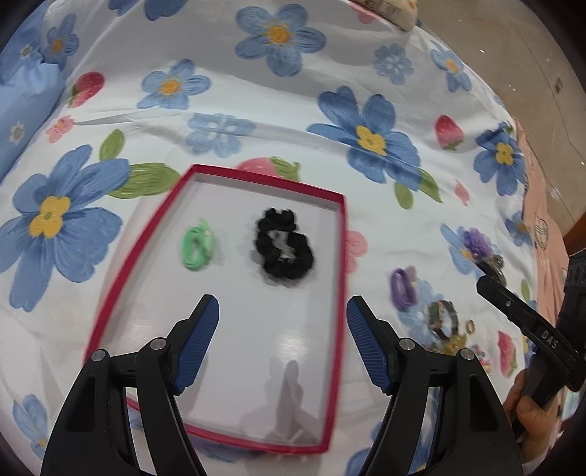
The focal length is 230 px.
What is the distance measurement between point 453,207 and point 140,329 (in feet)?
2.029

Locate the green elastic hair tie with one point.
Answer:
(196, 248)

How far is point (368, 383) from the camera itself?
6.94 inches

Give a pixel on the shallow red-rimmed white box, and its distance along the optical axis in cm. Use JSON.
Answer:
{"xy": [342, 256], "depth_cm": 23.8}

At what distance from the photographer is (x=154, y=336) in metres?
0.169

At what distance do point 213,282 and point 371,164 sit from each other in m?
0.342

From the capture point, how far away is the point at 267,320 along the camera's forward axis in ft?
0.665

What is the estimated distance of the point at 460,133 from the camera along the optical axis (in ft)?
1.434

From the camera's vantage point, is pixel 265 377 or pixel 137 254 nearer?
pixel 265 377

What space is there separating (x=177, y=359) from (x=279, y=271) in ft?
0.517

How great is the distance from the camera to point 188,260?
217 mm

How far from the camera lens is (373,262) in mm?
267

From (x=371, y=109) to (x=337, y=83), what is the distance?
4.12 inches

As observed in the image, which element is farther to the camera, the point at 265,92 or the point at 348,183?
the point at 265,92

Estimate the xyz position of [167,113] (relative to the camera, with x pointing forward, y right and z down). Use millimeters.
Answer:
(308, -199, -220)

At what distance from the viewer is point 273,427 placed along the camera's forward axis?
14.3 cm

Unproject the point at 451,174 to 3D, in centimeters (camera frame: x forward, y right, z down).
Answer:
(47.2, 46.5, -18.4)

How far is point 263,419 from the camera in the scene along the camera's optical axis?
0.479 ft

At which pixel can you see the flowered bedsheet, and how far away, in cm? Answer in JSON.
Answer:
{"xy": [256, 121], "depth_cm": 34.0}

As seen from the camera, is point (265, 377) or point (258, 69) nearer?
point (265, 377)
